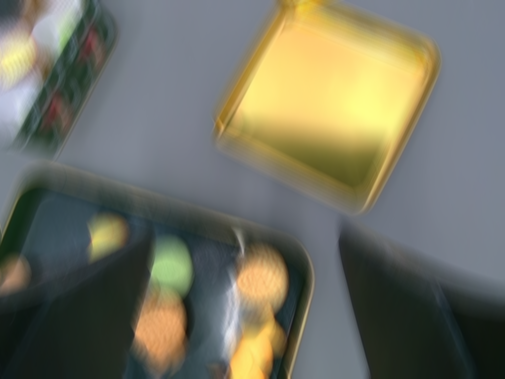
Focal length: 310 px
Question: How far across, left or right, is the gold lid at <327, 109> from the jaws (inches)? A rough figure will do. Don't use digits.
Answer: right: three inches

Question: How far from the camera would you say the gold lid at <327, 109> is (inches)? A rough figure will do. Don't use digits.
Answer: twelve inches

